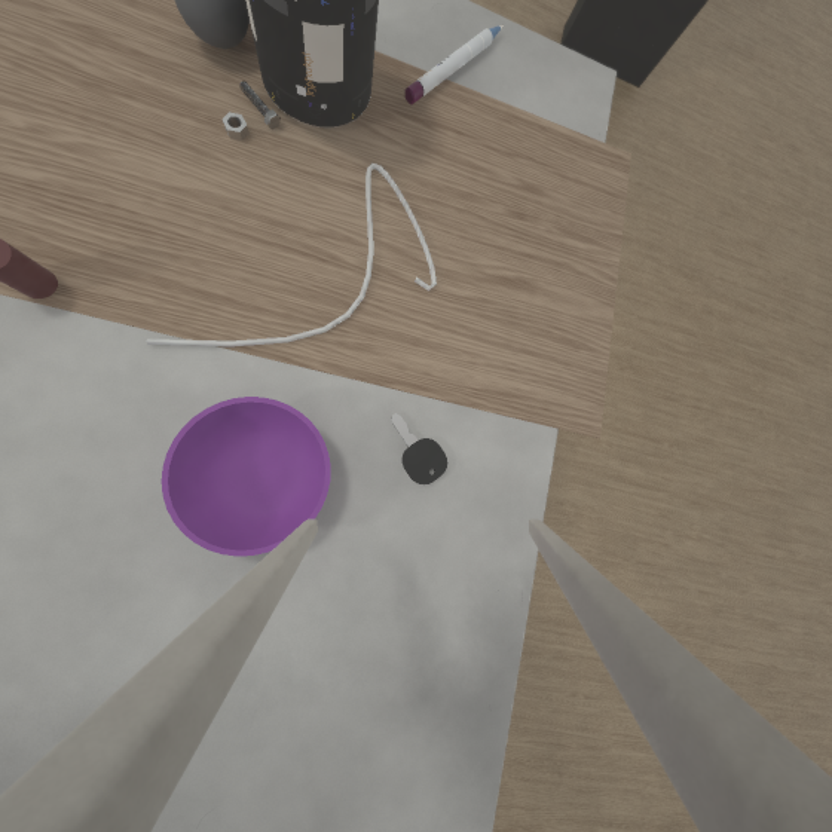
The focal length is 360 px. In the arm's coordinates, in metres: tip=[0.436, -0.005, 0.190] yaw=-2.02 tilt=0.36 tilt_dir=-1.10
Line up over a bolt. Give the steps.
Bolt: at (260, 106)
Spot straight below the gripper: (383, 496)
Gap right in the picture ≈ -0.085 m
Gap up in the picture ≈ 0.254 m
Picture right, in the arm's axes = (cos(yaw), sin(yaw)) = (cos(-2.02), sin(-2.02)) = (-0.434, -0.901)
Picture up, in the arm's axes = (-sin(yaw), cos(yaw)) = (0.901, -0.434)
Move = gap right × picture right + gap up × picture up = -0.085 × (-0.434, -0.901) + 0.254 × (0.901, -0.434) = (0.266, -0.034) m
Goal = tip + move = (0.436, -0.005) + (0.266, -0.034) = (0.702, -0.039) m
Length of the move = √(0.266² + (-0.034)²) = 0.268 m
Lined up before moving (within 0.02 m)? 0.268 ≥ 0.02, so no
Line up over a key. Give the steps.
Key: at (421, 455)
Spot straight below the gripper: (383, 496)
Gap right in the picture ≈ 0.024 m
Gap up in the picture ≈ 0.026 m
Picture right, in the arm's axes = (cos(yaw), sin(yaw)) = (cos(-2.02), sin(-2.02)) = (-0.434, -0.901)
Picture up, in the arm's axes = (-sin(yaw), cos(yaw)) = (0.901, -0.434)
Move = gap right × picture right + gap up × picture up = 0.024 × (-0.434, -0.901) + 0.026 × (0.901, -0.434) = (0.013, -0.033) m
Goal = tip + move = (0.436, -0.005) + (0.013, -0.033) = (0.449, -0.038) m
Length of the move = √(0.013² + (-0.033)²) = 0.035 m
Lined up before moving (within 0.02 m)? 0.035 ≥ 0.02, so no
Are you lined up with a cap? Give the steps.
Cap: at (26, 274)
Spot straight below the gripper: (383, 496)
Gap right in the picture ≈ -0.189 m
Gap up in the picture ≈ 0.118 m
Picture right, in the arm's axes = (cos(yaw), sin(yaw)) = (cos(-2.02), sin(-2.02)) = (-0.434, -0.901)
Picture up, in the arm's axes = (-sin(yaw), cos(yaw)) = (0.901, -0.434)
Move = gap right × picture right + gap up × picture up = -0.189 × (-0.434, -0.901) + 0.118 × (0.901, -0.434) = (0.188, 0.119) m
Goal = tip + move = (0.436, -0.005) + (0.188, 0.119) = (0.624, 0.114) m
Length of the move = √(0.188² + 0.119²) = 0.222 m
Lined up (within 0.02 m)? 0.222 ≥ 0.02, so no
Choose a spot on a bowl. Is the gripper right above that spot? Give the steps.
Bowl: at (245, 476)
Spot straight below the gripper: (383, 496)
Gap right in the picture ≈ -0.081 m
Gap up in the picture ≈ 0.013 m
Picture right, in the arm's axes = (cos(yaw), sin(yaw)) = (cos(-2.02), sin(-2.02)) = (-0.434, -0.901)
Picture up, in the arm's axes = (-sin(yaw), cos(yaw)) = (0.901, -0.434)
Move = gap right × picture right + gap up × picture up = -0.081 × (-0.434, -0.901) + 0.013 × (0.901, -0.434) = (0.047, 0.067) m
Goal = tip + move = (0.436, -0.005) + (0.047, 0.067) = (0.483, 0.062) m
Length of the move = √(0.047² + 0.067²) = 0.082 m
Lined up (within 0.02 m)? 0.082 ≥ 0.02, so no
